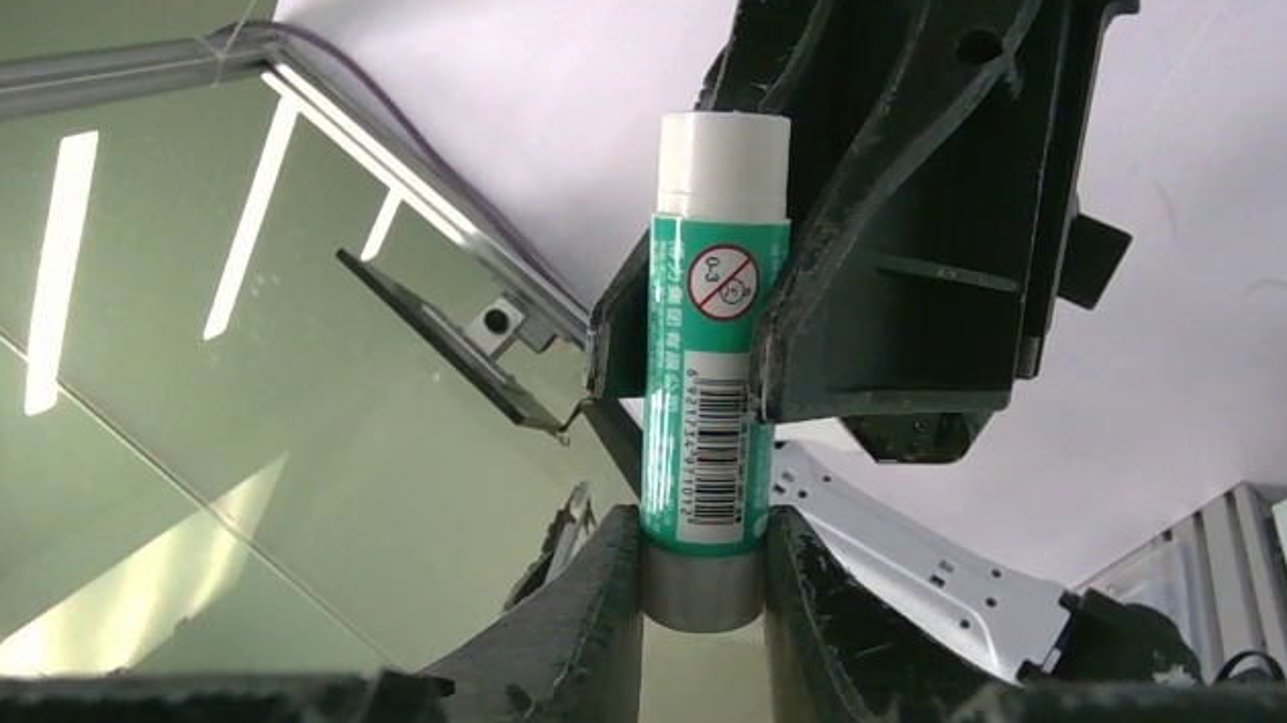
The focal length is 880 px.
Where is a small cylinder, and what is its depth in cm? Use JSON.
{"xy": [722, 227], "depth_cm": 11.7}
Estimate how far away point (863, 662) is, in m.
0.081
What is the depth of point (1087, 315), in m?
0.683
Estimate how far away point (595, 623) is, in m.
0.092
